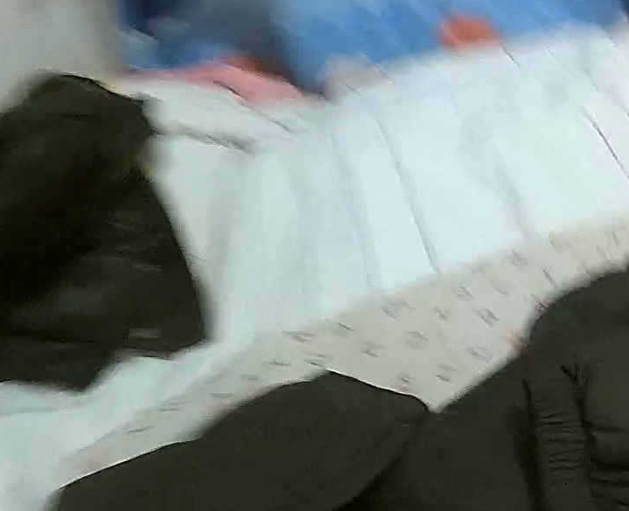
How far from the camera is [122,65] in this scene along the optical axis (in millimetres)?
830

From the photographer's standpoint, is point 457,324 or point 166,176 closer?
point 457,324

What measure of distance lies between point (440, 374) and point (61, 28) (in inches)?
35.01

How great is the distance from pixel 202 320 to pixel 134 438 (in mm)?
139

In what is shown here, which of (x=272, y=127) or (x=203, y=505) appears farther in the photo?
(x=272, y=127)

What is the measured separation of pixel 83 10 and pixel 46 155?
0.615 metres

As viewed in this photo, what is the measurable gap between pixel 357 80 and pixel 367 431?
63.5 centimetres

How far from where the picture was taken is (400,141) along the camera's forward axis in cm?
61.5

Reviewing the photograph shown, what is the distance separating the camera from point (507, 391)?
28.3 centimetres

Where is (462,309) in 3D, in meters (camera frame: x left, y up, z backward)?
(-0.119, -0.039, -0.419)

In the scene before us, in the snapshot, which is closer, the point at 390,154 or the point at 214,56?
the point at 390,154

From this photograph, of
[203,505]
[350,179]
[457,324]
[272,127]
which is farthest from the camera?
[272,127]

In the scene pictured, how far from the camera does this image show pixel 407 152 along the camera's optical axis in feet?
1.953

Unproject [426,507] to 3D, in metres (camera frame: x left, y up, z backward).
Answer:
(-0.056, -0.114, -0.227)

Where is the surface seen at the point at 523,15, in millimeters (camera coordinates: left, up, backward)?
(-355, 415, -787)

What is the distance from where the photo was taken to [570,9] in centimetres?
79.6

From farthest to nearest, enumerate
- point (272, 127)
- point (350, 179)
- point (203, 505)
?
point (272, 127) > point (350, 179) > point (203, 505)

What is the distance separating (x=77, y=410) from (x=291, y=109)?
1.748ft

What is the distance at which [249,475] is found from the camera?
266 millimetres

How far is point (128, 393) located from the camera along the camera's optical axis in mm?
426

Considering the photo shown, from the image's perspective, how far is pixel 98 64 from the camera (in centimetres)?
89.5

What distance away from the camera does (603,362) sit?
0.918 ft

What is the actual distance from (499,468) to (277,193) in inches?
16.40
